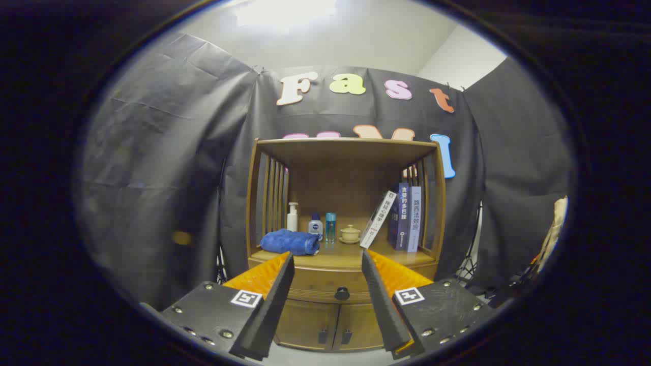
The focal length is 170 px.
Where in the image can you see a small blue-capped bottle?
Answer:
[316, 224]
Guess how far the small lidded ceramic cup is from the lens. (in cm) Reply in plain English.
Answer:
I'd estimate 62.9 cm.
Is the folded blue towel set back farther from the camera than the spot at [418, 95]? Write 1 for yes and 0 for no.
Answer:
0
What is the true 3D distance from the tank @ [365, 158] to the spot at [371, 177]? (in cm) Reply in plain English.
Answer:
This photo doesn't show any tank.
